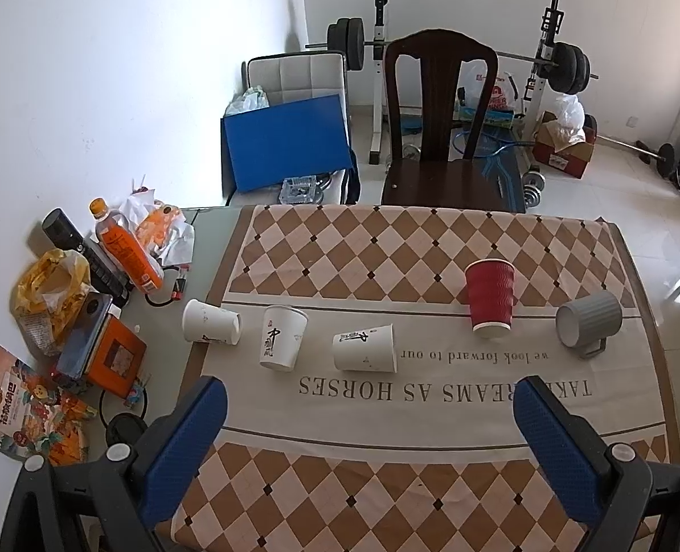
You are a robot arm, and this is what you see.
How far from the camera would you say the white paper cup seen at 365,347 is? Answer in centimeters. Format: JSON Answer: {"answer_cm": 49.1}
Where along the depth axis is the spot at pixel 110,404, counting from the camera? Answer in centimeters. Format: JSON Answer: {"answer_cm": 52.2}
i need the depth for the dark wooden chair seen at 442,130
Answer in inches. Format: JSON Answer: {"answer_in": 48.8}
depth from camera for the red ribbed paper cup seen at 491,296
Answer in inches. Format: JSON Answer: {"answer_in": 20.3}
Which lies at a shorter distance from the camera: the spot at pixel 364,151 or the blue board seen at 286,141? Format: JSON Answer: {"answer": "blue board seen at 286,141"}
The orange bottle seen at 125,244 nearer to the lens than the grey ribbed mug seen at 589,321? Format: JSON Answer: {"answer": false}
